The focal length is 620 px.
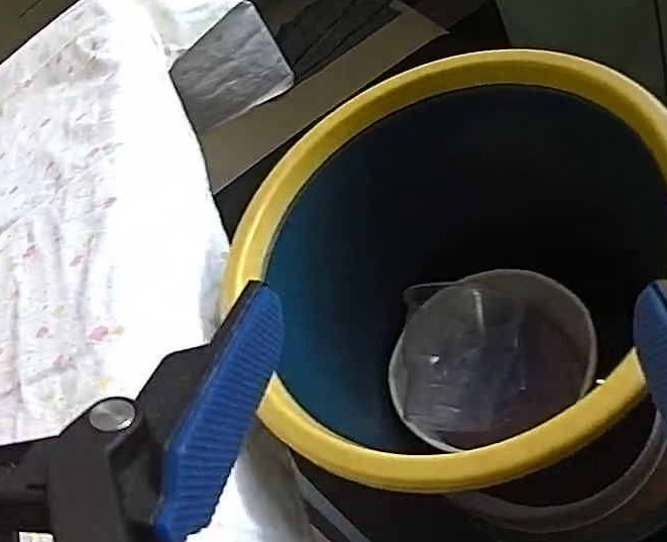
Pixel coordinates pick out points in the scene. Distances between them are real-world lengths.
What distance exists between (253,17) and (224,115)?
4.33 inches

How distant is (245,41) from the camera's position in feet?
2.01

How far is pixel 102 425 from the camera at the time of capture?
82mm

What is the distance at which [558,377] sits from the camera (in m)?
0.36

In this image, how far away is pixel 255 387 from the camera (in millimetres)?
110

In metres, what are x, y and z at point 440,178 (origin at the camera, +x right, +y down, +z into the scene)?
(0.065, -0.056, 0.371)

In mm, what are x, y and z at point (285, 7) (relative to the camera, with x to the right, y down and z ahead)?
(-164, -772, 1733)

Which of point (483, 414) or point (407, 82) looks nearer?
point (407, 82)

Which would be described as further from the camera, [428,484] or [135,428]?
[428,484]

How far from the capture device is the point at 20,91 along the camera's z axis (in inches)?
19.23

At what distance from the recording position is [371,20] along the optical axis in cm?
157.3

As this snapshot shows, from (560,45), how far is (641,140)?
70.4 centimetres

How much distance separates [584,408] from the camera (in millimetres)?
199

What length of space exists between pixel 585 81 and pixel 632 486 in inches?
13.36

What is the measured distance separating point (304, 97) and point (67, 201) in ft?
4.12

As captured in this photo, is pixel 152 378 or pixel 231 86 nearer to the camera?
pixel 152 378

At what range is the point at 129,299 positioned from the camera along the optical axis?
27.9 centimetres

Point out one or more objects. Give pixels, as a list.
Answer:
- clear plastic cup (489,358)
